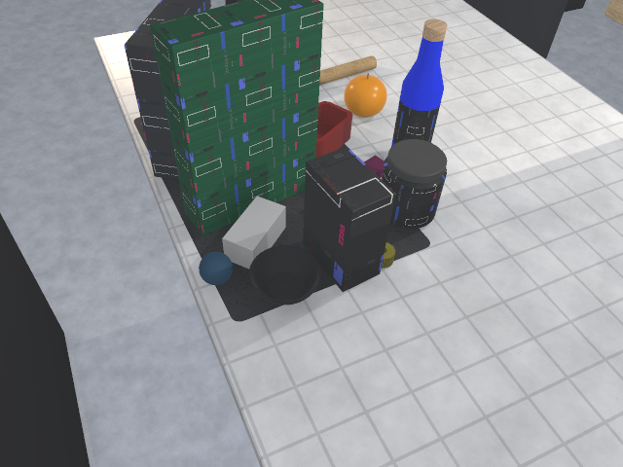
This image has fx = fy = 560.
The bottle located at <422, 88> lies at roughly 78 cm from the camera.
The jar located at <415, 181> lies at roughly 73 cm from the camera.
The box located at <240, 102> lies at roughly 66 cm from the camera.
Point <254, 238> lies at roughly 72 cm from the camera.
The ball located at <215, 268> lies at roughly 69 cm from the camera.
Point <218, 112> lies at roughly 65 cm from the camera.
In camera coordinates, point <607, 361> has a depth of 66 cm.
